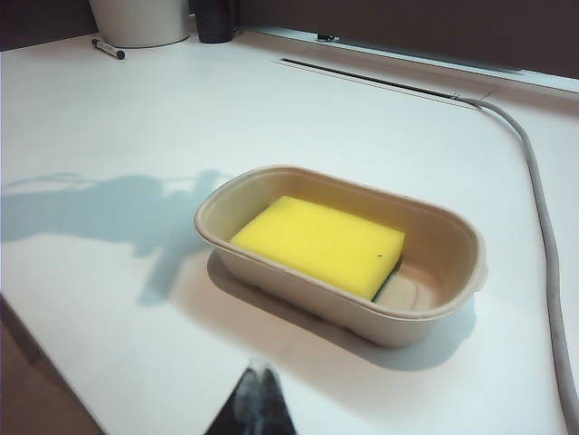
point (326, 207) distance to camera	12 in
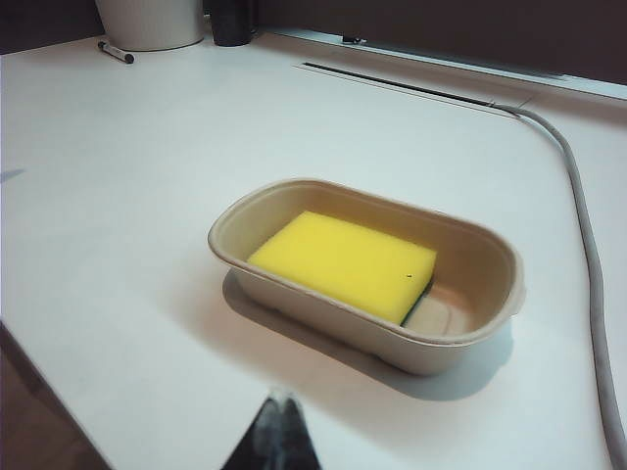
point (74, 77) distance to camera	29 in
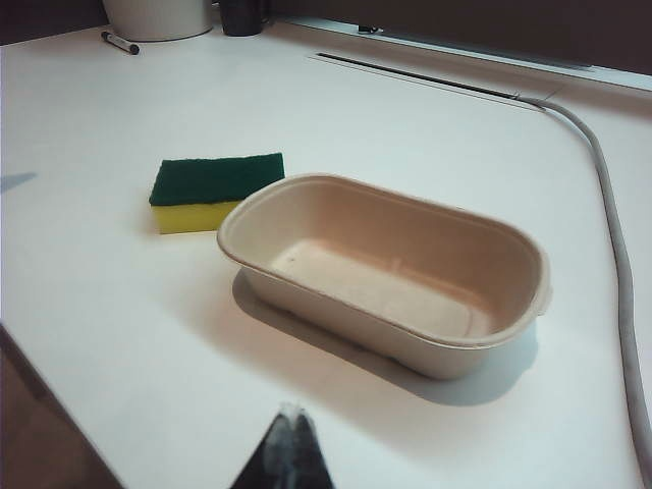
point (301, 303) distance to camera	10 in
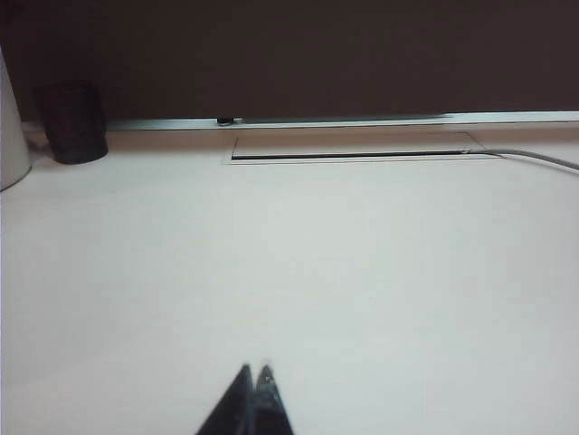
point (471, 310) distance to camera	13 in
